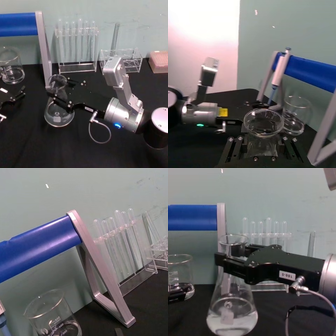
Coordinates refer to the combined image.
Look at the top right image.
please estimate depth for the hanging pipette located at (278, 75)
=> 48.1 centimeters
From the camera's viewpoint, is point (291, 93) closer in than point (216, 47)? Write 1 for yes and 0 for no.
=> 1
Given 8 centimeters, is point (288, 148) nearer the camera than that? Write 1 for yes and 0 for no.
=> 0
